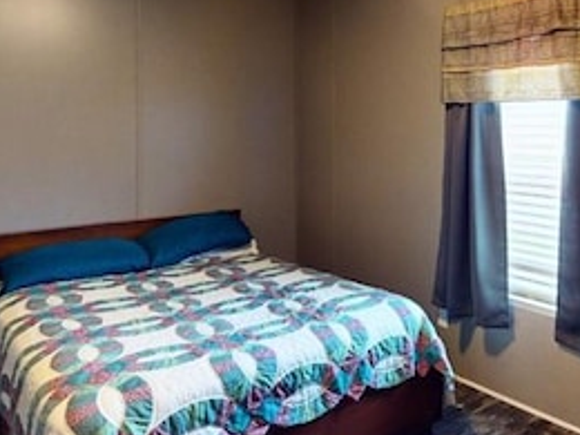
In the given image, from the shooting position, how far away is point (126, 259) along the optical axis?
380 cm

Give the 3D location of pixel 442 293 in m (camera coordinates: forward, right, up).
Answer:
(3.25, 0.88, -0.43)

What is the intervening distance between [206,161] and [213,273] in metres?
1.01

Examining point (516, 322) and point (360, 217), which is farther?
point (360, 217)

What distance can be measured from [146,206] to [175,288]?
3.28 ft

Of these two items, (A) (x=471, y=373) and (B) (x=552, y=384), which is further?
(A) (x=471, y=373)

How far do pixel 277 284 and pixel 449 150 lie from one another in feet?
3.89

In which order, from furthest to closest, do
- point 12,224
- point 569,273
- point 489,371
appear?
point 12,224 → point 489,371 → point 569,273

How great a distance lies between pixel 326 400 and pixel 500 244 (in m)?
1.30

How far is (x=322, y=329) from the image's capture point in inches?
97.0

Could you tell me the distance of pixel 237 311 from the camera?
2795mm

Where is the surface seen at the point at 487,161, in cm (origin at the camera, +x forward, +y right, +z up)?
(300, 106, 30)

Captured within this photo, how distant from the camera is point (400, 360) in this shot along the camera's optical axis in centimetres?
255

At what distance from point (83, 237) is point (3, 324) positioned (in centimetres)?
105

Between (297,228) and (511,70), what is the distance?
239 cm

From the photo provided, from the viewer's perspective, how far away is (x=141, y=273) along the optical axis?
12.5ft

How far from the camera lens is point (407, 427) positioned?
263 centimetres

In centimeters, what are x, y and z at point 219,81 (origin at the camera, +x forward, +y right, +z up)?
(437, -44, 95)

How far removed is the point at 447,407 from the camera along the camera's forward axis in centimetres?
295

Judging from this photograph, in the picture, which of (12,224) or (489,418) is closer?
(489,418)

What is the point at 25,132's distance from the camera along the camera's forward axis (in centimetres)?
382

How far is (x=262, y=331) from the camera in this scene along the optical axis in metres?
2.48

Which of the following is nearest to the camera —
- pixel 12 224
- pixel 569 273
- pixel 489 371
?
pixel 569 273
